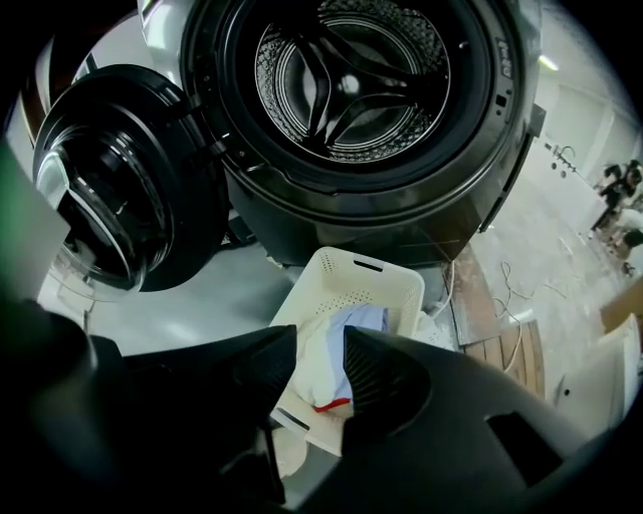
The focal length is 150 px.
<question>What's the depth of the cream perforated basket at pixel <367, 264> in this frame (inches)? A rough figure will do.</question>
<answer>Roughly 13 inches from the viewpoint.</answer>
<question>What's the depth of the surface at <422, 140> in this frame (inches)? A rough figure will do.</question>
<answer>Roughly 8 inches from the viewpoint.</answer>
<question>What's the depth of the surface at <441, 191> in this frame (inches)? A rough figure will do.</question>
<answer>Roughly 9 inches from the viewpoint.</answer>
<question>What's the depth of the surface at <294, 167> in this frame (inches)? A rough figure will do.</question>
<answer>Roughly 9 inches from the viewpoint.</answer>
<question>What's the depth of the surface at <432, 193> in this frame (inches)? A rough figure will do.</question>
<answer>Roughly 9 inches from the viewpoint.</answer>
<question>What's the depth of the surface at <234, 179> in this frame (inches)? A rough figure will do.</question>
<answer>Roughly 10 inches from the viewpoint.</answer>
